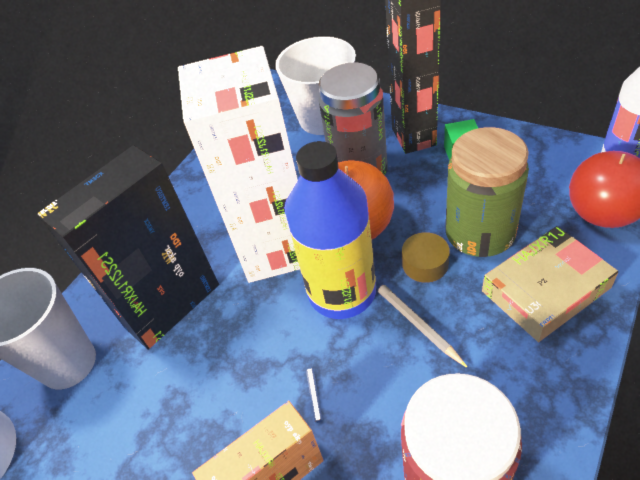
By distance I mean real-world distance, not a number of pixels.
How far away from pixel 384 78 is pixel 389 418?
1466mm

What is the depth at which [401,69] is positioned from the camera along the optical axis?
57.7cm

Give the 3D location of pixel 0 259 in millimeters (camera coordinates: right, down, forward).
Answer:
(-837, 51, 1506)

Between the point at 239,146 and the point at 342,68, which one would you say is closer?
the point at 239,146

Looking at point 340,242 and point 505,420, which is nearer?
point 505,420

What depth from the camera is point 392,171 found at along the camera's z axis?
2.116ft

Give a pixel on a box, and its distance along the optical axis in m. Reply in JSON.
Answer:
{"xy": [548, 282], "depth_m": 0.496}

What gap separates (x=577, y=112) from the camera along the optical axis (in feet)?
5.119

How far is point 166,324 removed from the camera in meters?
0.542

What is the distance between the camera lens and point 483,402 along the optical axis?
368 mm

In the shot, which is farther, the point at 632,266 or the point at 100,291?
the point at 632,266

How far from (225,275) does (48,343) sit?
17.7 centimetres

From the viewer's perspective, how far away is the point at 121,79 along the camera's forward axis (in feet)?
6.483

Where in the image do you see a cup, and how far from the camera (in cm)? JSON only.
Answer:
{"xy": [50, 339], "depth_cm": 46.8}

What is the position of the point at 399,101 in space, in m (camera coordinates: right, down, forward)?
(0.086, -0.149, 0.620)

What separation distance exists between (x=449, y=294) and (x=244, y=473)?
0.814 feet

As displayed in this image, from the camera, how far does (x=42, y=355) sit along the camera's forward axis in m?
0.472

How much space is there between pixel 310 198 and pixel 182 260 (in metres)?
0.153

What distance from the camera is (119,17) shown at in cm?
226.3
